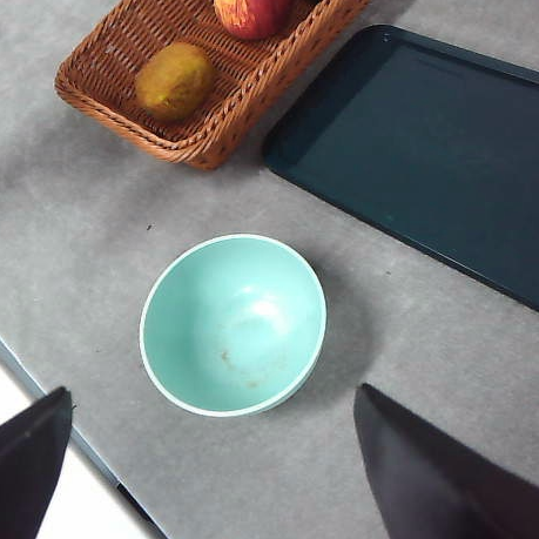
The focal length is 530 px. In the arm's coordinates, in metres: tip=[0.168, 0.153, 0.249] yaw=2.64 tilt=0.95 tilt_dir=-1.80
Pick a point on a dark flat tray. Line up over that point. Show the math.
Dark flat tray: pixel (437, 149)
Where the gripper would land: (347, 515)
Error right in the image ≈ 0.095 m
Error up in the image ≈ 0.241 m
Image right, in the arm's axes = (cos(yaw), sin(yaw)) = (cos(2.64), sin(2.64)) = (-0.877, 0.481)
Image up, in the arm's axes = (-sin(yaw), cos(yaw)) = (-0.481, -0.877)
Move = error right × image right + error up × image up = 0.095 × (-0.877, 0.481) + 0.241 × (-0.481, -0.877) = (-0.199, -0.166) m
Target = tip + move = (0.168, 0.153) + (-0.199, -0.166) = (-0.031, -0.013) m
Distance to move = √((-0.199)² + (-0.166)²) = 0.259 m
Already lined up (within 0.02 m)? 0.259 ≥ 0.02, so no
